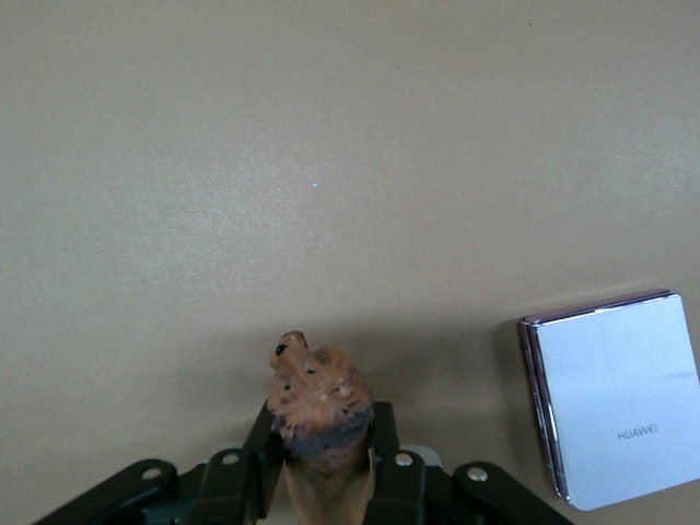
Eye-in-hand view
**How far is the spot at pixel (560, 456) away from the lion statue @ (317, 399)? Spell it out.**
five inches

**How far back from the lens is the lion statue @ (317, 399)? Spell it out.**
five inches

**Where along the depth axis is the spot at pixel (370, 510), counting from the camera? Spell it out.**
four inches

